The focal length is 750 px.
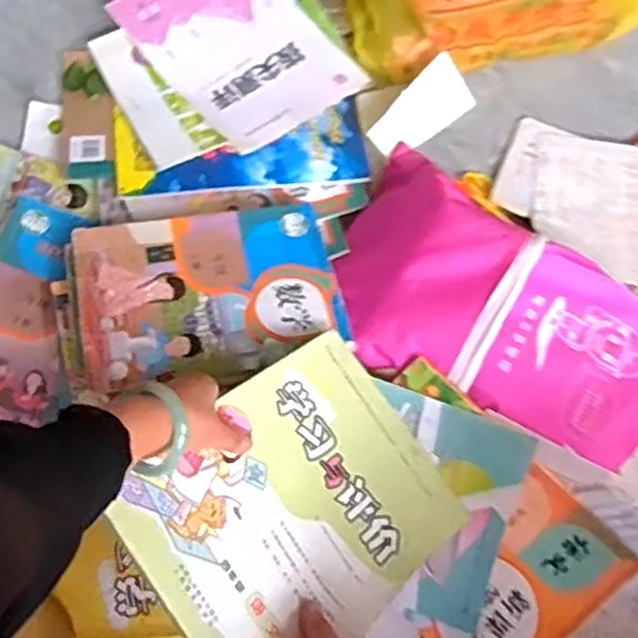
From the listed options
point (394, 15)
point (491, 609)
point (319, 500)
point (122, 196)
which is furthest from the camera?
point (394, 15)

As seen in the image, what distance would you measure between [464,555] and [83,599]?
1.128ft

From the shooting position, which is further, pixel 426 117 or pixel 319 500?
pixel 426 117

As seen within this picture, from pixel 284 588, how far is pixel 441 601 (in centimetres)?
19.2

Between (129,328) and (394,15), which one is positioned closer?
(129,328)

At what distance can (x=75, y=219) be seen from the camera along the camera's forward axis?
762 mm

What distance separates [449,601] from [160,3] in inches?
29.26

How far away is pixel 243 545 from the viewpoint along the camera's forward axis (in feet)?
1.849

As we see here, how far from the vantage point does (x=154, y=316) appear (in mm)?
726

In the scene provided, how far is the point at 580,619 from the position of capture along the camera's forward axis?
2.356 ft

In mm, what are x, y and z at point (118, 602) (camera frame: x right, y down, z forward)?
(-179, 253, 655)

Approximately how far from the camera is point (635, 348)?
2.505ft

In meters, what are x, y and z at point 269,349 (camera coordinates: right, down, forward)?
(-0.049, 0.029, 0.719)

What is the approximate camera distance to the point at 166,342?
2.344 ft

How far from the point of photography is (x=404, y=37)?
89.7 centimetres

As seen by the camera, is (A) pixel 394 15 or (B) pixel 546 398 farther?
(A) pixel 394 15

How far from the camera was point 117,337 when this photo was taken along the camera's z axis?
2.318 ft

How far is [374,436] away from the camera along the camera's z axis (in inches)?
27.28

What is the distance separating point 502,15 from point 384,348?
43.0 cm

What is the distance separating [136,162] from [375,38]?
0.324 metres

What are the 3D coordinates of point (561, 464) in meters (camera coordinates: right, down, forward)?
(0.210, 0.129, 0.711)

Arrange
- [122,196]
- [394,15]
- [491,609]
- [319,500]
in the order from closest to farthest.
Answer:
[319,500]
[491,609]
[122,196]
[394,15]

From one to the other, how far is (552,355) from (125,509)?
43.1 centimetres
